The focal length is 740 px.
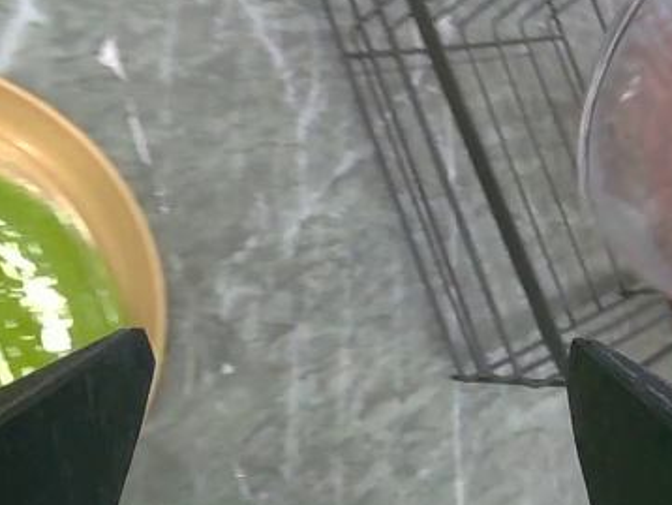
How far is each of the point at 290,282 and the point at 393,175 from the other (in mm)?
101

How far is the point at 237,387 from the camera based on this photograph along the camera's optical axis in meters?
0.353

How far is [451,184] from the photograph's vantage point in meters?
0.460

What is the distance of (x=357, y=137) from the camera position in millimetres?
430

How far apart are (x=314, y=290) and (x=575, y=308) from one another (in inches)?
7.98

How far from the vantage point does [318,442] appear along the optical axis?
367mm

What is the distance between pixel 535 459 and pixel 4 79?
1.152 feet

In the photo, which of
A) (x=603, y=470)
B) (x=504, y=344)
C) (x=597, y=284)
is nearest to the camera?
(x=603, y=470)

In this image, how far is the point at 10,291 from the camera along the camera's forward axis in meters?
0.280

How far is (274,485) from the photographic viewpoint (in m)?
0.349

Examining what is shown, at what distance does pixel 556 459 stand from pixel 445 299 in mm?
125

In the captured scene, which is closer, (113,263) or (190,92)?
(113,263)

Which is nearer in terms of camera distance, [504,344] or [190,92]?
[190,92]

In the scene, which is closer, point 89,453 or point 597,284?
point 89,453

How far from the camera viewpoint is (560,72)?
1.811 ft

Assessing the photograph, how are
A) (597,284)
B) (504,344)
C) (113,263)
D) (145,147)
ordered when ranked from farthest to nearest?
(597,284), (504,344), (145,147), (113,263)

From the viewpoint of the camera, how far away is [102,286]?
296 mm

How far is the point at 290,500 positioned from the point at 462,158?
240 millimetres

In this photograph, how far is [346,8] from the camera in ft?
1.485

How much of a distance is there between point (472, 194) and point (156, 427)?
245 millimetres

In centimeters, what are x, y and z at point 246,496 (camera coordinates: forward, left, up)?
(34.1, 4.1, -11.3)

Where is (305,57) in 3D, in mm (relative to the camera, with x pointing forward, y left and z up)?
(426, 17, 112)

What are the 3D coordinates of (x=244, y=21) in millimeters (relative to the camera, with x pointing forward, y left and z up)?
(411, 50, 127)
